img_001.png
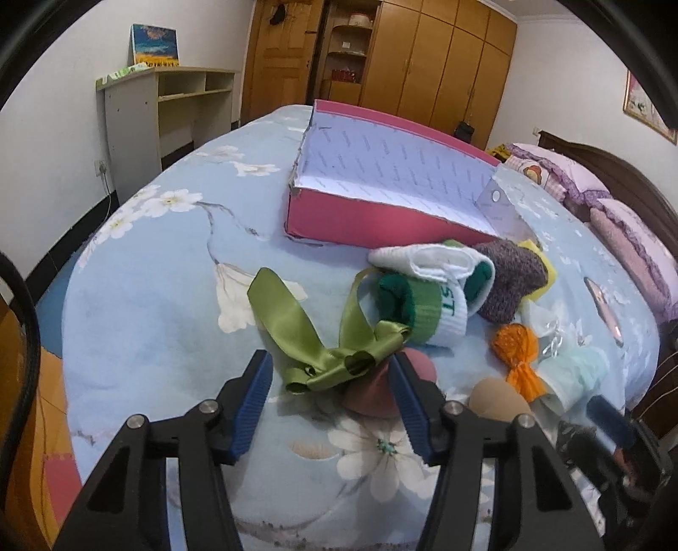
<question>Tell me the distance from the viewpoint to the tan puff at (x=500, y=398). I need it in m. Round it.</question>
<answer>roughly 0.12 metres</answer>
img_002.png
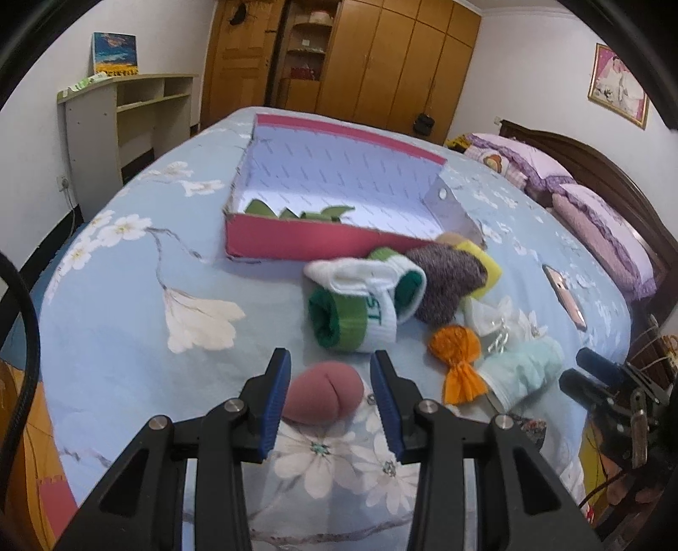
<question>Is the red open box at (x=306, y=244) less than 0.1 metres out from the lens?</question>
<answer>no</answer>
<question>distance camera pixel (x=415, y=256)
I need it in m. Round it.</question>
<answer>roughly 0.20 metres</answer>
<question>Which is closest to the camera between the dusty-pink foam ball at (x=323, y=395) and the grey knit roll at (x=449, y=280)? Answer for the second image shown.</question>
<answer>the dusty-pink foam ball</answer>
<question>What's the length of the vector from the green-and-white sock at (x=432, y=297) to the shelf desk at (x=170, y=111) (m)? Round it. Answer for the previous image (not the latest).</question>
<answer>roughly 1.98 metres</answer>
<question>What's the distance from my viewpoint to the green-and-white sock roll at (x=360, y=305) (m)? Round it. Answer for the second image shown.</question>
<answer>roughly 0.17 metres</answer>
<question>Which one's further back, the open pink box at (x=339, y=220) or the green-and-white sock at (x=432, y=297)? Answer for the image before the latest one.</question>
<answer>the open pink box</answer>
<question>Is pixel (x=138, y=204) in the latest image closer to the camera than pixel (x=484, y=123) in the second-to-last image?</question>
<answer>yes</answer>
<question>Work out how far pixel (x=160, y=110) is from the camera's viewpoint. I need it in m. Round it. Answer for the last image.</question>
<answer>roughly 1.36 metres</answer>
